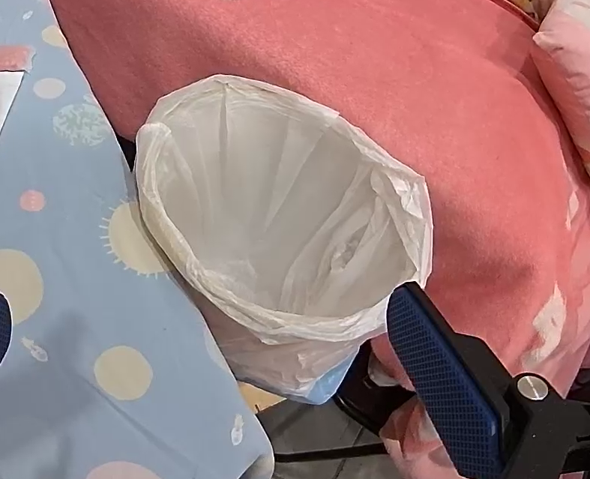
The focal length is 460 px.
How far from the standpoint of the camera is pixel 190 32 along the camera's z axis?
464 mm

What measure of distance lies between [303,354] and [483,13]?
0.763 metres

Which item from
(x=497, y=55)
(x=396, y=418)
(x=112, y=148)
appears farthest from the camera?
(x=497, y=55)

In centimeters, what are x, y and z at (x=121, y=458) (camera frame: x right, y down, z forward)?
(-9.1, 12.9, 23.3)

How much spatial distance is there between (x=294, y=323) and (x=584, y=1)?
2.624ft

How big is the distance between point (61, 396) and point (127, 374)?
0.042 metres

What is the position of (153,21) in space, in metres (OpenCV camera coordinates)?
(-0.158, -0.251, 0.475)

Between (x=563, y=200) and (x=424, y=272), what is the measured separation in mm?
300

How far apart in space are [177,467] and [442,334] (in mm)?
209

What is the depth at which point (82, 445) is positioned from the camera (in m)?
0.227

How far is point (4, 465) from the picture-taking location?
0.200 metres

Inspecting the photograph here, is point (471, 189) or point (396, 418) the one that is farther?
point (396, 418)

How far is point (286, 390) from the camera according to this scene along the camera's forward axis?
37.7 centimetres

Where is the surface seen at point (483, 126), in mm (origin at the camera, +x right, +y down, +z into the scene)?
(232, -125, 518)

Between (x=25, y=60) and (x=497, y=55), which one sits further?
(x=497, y=55)

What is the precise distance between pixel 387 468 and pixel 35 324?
1051 mm

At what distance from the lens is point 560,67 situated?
0.573 metres

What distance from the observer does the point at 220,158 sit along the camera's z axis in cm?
48.0

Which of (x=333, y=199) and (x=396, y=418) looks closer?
(x=333, y=199)

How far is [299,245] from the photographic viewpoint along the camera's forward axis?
0.537 meters

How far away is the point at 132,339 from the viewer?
0.897ft

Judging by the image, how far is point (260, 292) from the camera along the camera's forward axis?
1.777ft

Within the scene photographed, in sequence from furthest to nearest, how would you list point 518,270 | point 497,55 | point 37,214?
point 497,55 → point 518,270 → point 37,214
